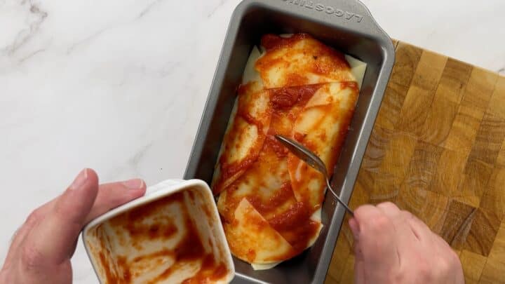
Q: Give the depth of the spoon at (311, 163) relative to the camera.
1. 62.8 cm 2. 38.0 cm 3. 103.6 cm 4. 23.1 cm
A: 1
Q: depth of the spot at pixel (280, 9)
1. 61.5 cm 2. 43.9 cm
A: 1
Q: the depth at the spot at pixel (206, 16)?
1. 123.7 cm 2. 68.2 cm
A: 2
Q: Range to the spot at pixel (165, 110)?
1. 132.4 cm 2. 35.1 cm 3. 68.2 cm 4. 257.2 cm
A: 3
